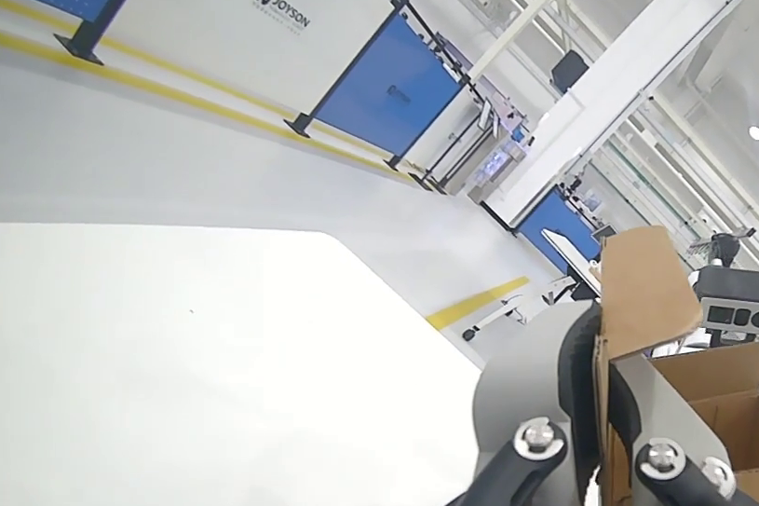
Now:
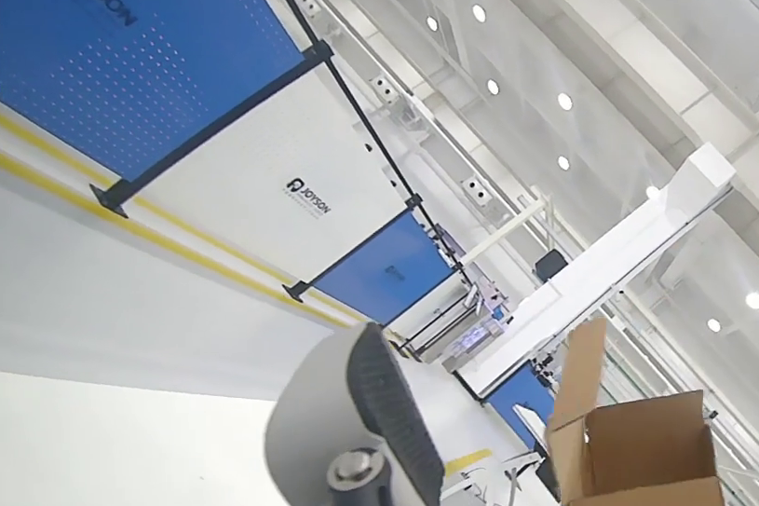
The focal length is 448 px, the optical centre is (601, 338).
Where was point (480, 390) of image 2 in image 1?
[510, 220]
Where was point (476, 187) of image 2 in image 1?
out of view
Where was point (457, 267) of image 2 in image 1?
[466, 82]
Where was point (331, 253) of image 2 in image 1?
[324, 76]
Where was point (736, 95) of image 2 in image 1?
out of view
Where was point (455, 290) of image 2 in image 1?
[468, 109]
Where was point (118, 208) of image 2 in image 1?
[90, 55]
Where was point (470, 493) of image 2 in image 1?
[512, 318]
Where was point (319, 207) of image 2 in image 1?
[297, 19]
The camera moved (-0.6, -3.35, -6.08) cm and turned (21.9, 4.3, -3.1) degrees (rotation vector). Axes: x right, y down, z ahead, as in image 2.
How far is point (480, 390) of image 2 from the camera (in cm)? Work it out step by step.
Same point in image 1: (510, 220)
Lens distortion: small
Corrected for the turn = (510, 220) rotated by (-21.9, -4.3, 3.1) degrees = (479, 388)
Shift in y = 388 - 390 = -2 px, too small to triangulate
Estimated depth ≈ 530.9 cm
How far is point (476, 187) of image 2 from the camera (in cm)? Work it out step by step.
Same point in image 1: out of view, so can't triangulate
Estimated depth ≈ 656.2 cm
